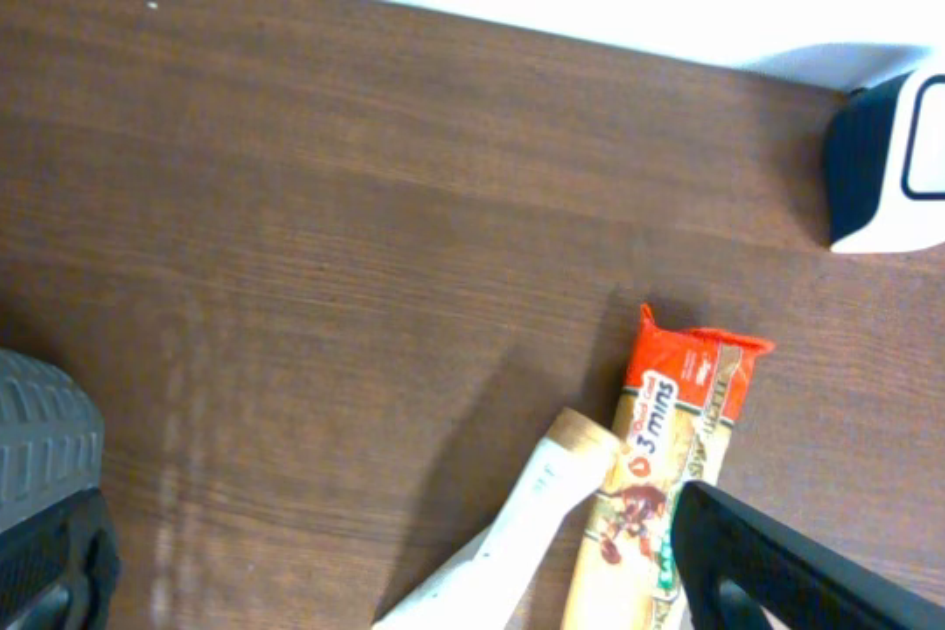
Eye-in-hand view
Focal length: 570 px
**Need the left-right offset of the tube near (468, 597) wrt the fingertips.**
50 mm to the right or so.

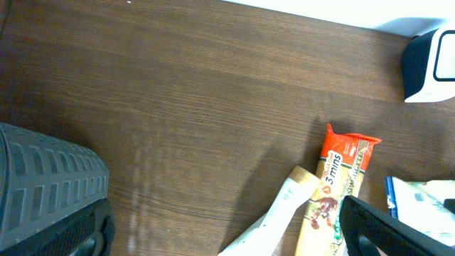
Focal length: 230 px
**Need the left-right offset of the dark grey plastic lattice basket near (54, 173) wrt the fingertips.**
181 mm to the left or so.

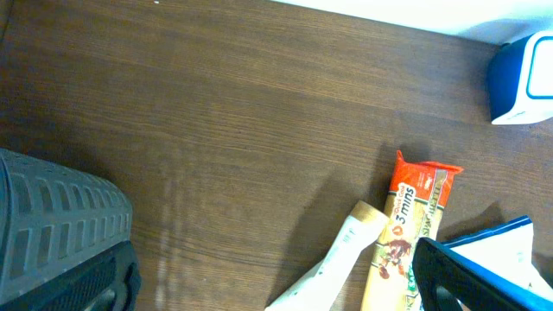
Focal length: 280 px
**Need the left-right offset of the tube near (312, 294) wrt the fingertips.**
47 mm to the right or so.

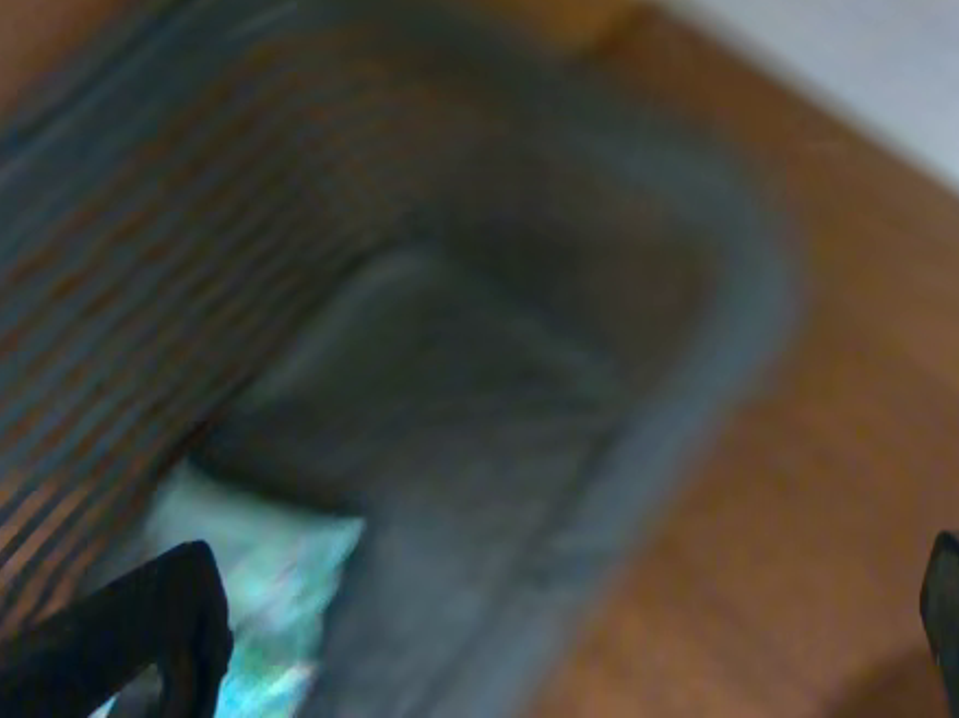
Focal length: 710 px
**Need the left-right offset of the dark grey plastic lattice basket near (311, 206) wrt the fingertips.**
172 mm to the left or so.

